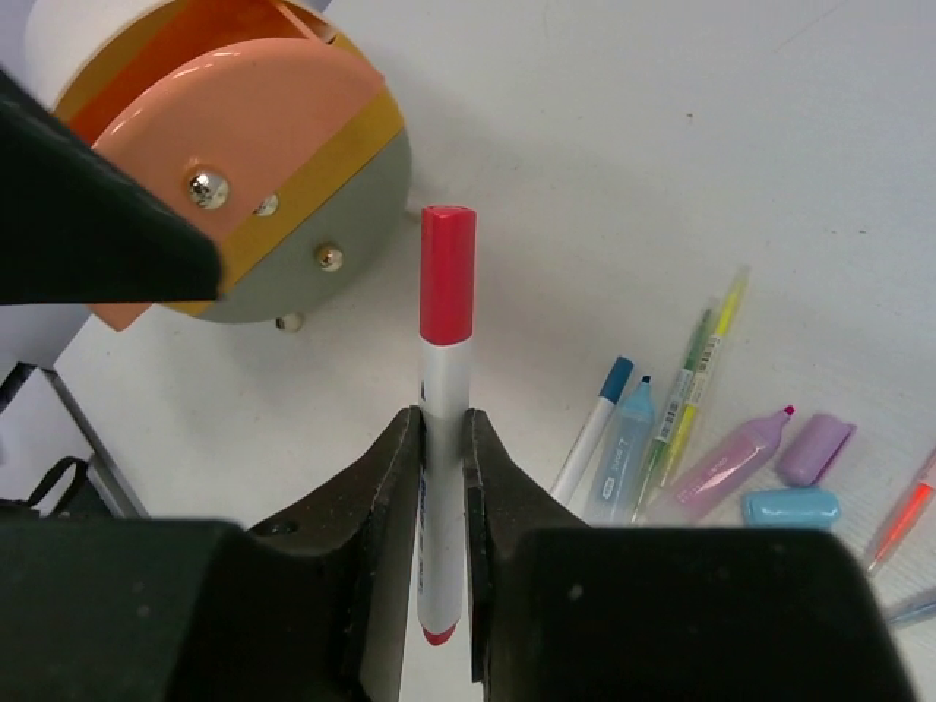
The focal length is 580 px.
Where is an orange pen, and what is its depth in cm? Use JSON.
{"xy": [911, 505], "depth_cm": 28.9}
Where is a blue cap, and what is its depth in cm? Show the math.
Pixel: (612, 388)
Endpoints: (608, 398), (627, 360)
Apparent size = √((627 − 608)² + (398 − 360)²) = 42 px
True size ≈ 2.8 cm
Depth = focal length × true size ÷ apparent size = 580 × 2.8 ÷ 42 = 38.7 cm
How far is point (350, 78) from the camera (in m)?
0.303
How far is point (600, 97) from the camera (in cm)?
47.4
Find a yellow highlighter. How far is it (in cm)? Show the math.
Pixel: (729, 310)
Endpoints: (662, 485), (744, 267)
Apparent size = √((744 − 662)² + (485 − 267)²) = 233 px
True size ≈ 15.4 cm
Depth = focal length × true size ÷ apparent size = 580 × 15.4 ÷ 233 = 38.3 cm
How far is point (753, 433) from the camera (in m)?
0.325
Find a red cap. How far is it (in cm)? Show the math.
Pixel: (446, 288)
Endpoints: (445, 344), (449, 207)
Apparent size = √((449 − 445)² + (344 − 207)²) = 137 px
True size ≈ 3.1 cm
Depth = focal length × true size ÷ apparent size = 580 × 3.1 ÷ 137 = 13.1 cm
